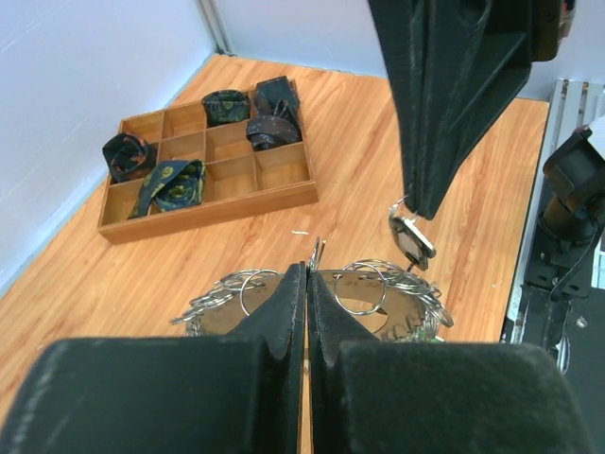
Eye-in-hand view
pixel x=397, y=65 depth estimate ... 5 in.
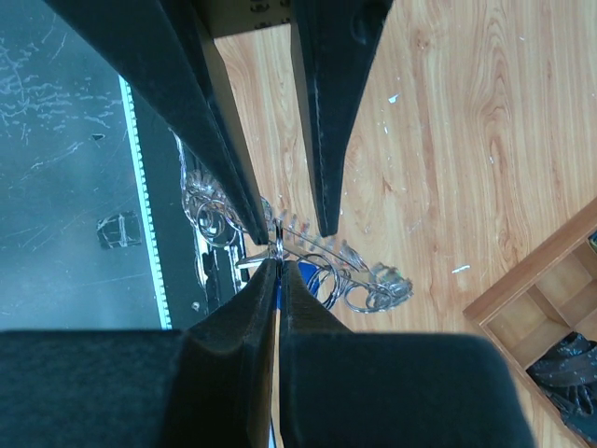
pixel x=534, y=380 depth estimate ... 19 in.
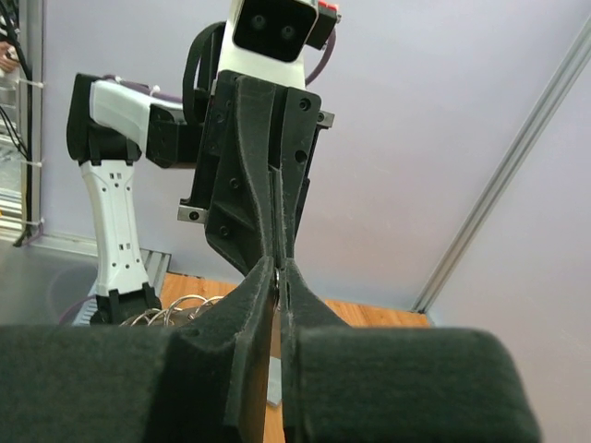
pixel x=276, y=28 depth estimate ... 8 in.
